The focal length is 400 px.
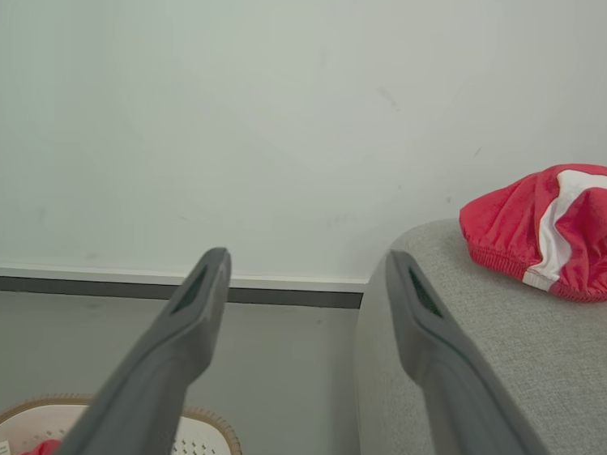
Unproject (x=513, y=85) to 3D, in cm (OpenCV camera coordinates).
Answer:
(32.3, -22.0, 60.3)

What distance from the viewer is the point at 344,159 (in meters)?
0.680

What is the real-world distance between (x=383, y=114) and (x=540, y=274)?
40.4 centimetres

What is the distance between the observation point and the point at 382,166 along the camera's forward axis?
0.681 metres

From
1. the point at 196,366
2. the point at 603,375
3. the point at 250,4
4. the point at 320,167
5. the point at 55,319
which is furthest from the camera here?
the point at 55,319

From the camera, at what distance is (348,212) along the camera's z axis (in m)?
0.728

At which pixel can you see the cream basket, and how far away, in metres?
(204,448), 0.467 metres

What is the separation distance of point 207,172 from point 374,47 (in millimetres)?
345

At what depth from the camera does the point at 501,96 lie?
61.4 cm

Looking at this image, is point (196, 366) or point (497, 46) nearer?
point (196, 366)

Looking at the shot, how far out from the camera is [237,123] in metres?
0.662

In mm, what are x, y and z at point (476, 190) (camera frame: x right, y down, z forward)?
(303, -65, 689)

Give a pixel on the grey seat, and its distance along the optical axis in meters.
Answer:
(604, 383), 0.238 meters

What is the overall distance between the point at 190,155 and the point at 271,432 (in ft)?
1.553

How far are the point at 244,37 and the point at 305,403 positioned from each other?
1.903ft

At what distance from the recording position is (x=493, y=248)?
33.5cm

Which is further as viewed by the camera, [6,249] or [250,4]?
[6,249]

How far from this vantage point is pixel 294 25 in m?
0.588

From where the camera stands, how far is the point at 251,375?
683 millimetres
